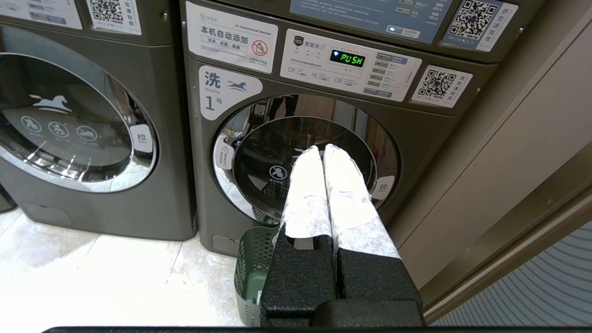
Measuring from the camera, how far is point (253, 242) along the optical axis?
103.7cm

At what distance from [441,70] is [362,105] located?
0.177 m

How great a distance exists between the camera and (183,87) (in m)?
0.782

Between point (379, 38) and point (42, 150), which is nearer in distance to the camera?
point (379, 38)

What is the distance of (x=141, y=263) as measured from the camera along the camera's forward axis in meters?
1.172

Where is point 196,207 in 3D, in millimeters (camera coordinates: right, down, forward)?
(-395, 160, 1177)

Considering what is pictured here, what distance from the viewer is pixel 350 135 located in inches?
30.19

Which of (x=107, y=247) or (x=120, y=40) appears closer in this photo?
(x=120, y=40)

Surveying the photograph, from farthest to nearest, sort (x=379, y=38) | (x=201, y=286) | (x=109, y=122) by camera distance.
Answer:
(x=201, y=286)
(x=109, y=122)
(x=379, y=38)

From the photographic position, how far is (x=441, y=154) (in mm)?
857

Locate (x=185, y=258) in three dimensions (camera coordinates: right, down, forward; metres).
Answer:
(-0.452, 0.373, 1.214)

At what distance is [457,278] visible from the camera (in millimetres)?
631

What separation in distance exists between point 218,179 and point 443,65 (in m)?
0.672

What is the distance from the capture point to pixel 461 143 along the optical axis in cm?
78.5

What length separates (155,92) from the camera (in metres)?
0.750

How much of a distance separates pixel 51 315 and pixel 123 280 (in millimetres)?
220

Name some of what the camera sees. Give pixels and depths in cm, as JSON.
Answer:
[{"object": "laundry basket", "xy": [252, 263], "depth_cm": 97.5}]

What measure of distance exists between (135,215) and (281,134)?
70.4 cm
